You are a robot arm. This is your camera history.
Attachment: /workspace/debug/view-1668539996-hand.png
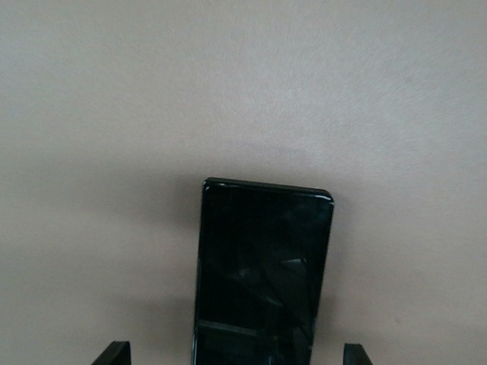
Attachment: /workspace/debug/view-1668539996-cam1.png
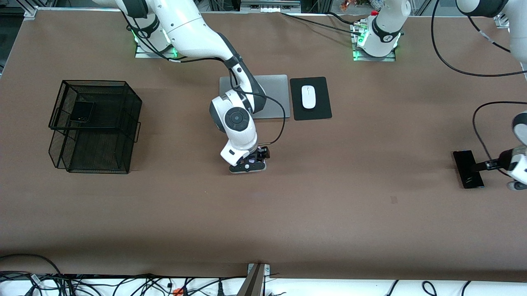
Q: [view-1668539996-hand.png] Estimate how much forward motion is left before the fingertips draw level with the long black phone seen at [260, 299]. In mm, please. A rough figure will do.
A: 37 mm
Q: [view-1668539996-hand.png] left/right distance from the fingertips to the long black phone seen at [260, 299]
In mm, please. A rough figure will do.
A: 10 mm right
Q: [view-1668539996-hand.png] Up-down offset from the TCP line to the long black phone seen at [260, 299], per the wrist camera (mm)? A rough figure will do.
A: 12 mm up
